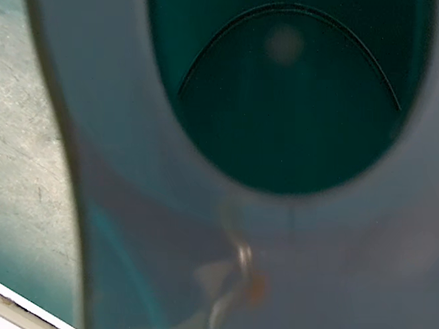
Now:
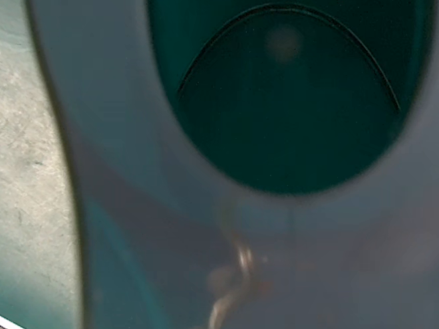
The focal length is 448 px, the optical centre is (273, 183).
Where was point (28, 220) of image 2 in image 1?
[47, 197]
